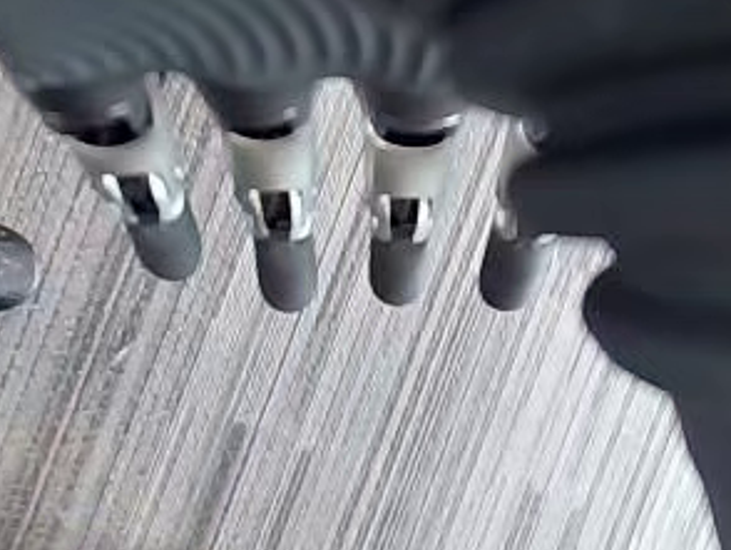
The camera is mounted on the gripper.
Figure out whether point (289, 103) or point (583, 235) is nearer the camera. Answer in JSON. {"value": "point (583, 235)"}
Point (177, 528) is it farther from camera than point (137, 78)? Answer in JSON. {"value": true}
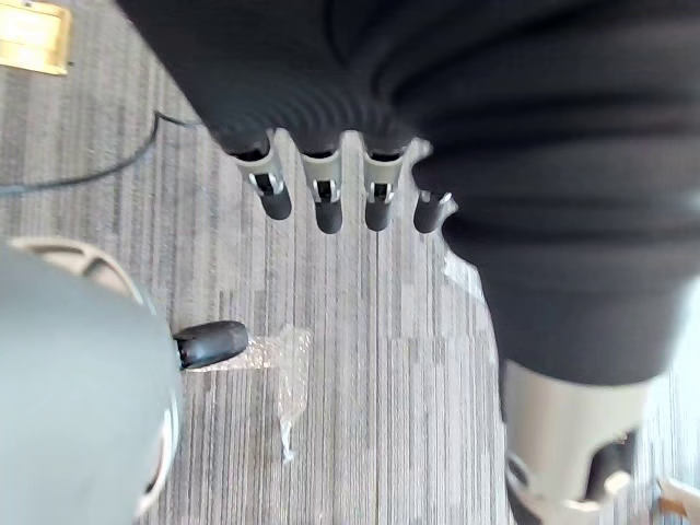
Figure out whether point (497, 405) or point (197, 492) is nearer the camera. Answer in JSON. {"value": "point (197, 492)"}
Point (272, 109) is it farther from camera than point (230, 454)? Answer in JSON. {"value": false}
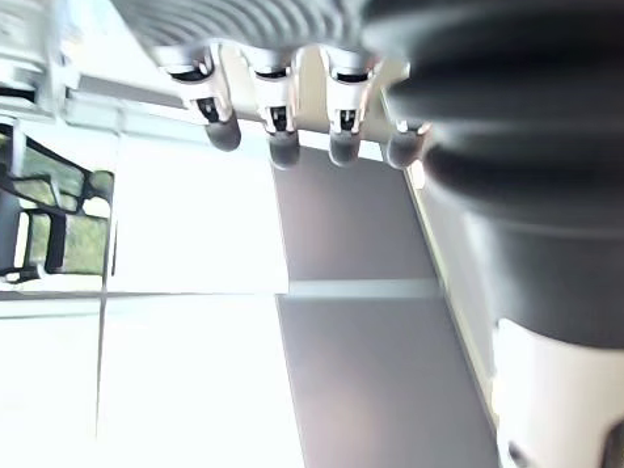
Point (116, 5) is it farther from camera than point (201, 109)? Answer in JSON. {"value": false}
